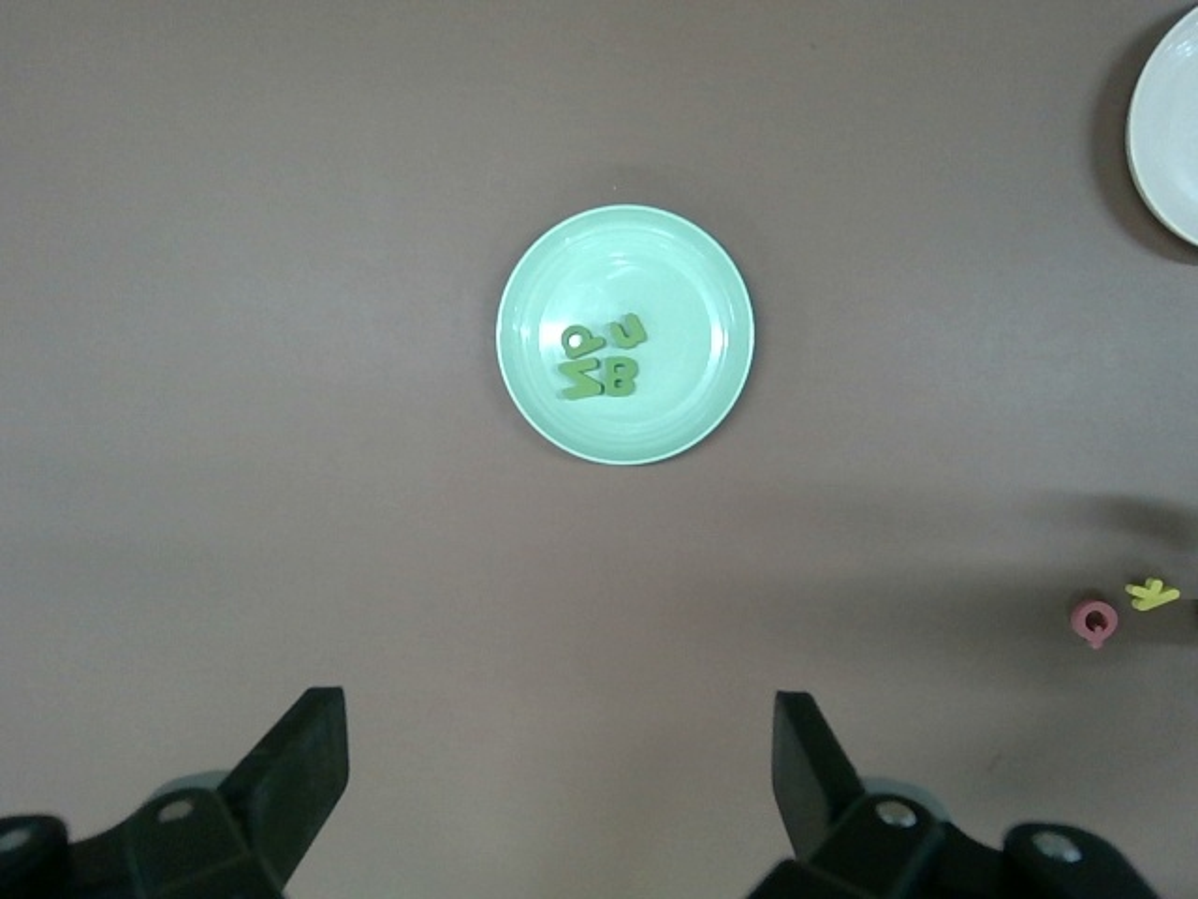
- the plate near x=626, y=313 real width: 19.9 centimetres.
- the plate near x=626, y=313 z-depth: 58.1 centimetres.
